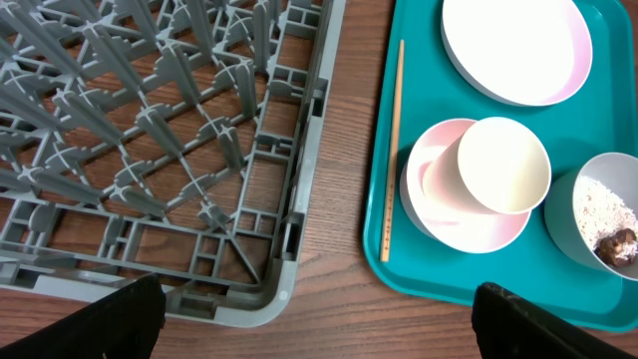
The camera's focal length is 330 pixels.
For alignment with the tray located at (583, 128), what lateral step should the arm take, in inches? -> Right: 12.1 inches.
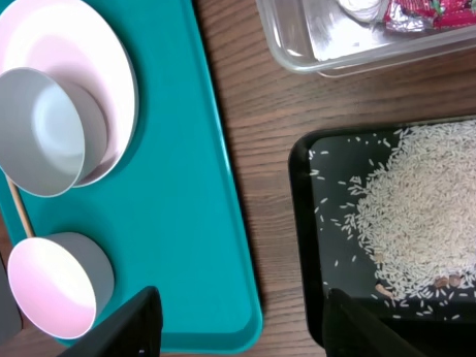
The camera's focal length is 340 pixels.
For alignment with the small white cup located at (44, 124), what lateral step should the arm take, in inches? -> Left: 8.4 inches.
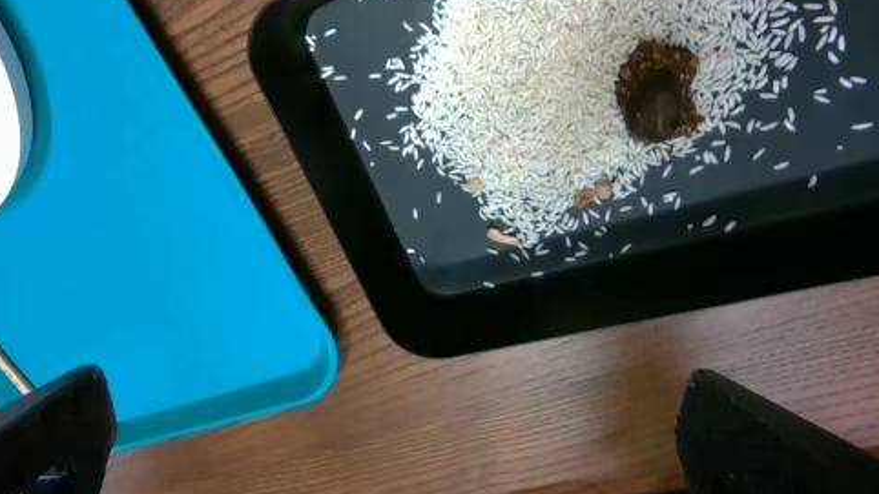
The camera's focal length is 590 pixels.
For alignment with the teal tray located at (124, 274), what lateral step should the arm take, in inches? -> Left: 6.9 inches.
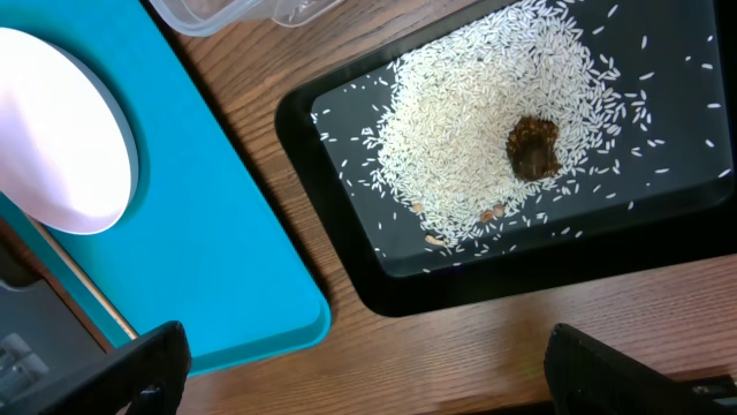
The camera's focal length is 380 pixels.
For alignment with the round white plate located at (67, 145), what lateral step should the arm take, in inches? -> Left: 11.2 inches.
